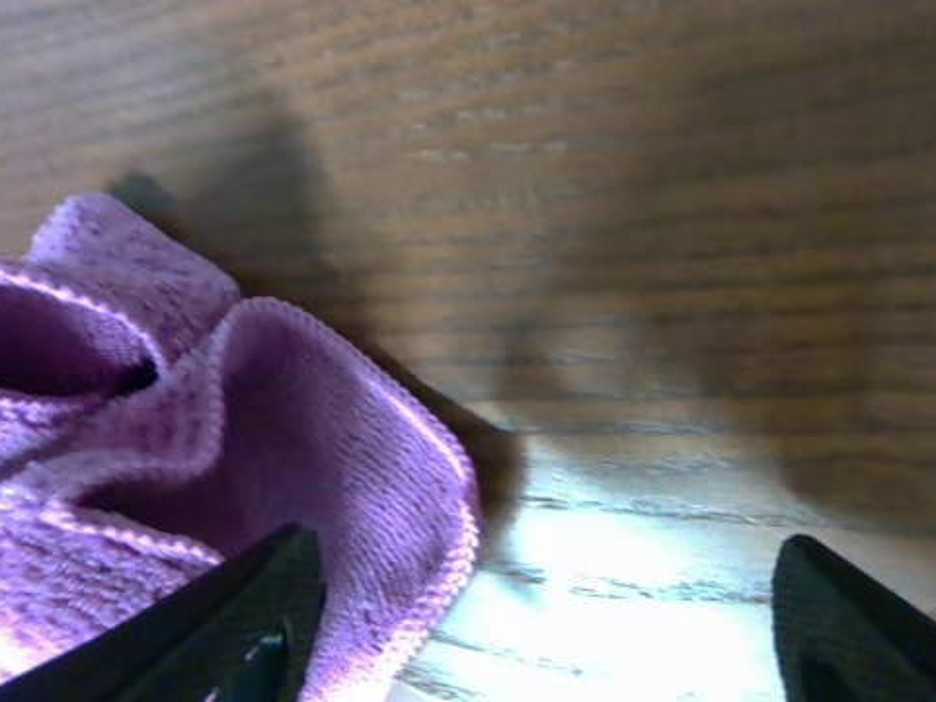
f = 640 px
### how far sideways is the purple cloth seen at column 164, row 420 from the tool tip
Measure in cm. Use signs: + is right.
-7

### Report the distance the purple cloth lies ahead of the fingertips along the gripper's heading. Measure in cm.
3

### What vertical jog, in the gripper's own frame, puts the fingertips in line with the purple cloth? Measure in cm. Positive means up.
1

